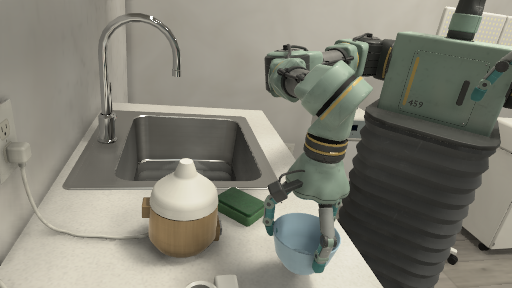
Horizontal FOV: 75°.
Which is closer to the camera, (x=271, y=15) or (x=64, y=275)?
(x=64, y=275)

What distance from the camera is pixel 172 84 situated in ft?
6.245

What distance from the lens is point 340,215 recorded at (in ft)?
3.328

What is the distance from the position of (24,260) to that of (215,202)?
12.51 inches

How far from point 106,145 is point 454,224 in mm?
951

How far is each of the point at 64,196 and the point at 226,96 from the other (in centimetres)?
136.7

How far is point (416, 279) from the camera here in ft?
2.995

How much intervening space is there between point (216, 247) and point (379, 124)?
0.505 meters

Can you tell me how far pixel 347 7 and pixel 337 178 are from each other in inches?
68.29

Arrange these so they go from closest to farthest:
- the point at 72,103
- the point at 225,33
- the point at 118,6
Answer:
the point at 72,103, the point at 118,6, the point at 225,33

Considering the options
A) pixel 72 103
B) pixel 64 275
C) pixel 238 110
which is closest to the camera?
pixel 64 275

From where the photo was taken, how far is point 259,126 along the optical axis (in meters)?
1.249

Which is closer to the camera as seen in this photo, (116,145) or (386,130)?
(386,130)

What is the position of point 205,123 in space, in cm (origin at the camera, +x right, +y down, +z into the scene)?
(-19.0, -7.7, 126.1)

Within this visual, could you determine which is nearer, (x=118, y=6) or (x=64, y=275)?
(x=64, y=275)

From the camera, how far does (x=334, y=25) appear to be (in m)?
1.955

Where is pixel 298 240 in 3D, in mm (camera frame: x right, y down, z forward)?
(75, 169, 588)

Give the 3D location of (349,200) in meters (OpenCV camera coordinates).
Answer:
(0.272, 0.165, 0.976)

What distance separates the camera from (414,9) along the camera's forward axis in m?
2.015

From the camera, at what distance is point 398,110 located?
90.0 centimetres

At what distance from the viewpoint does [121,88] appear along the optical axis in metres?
1.659

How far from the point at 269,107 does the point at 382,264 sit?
1.298 m

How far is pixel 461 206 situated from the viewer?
2.668ft
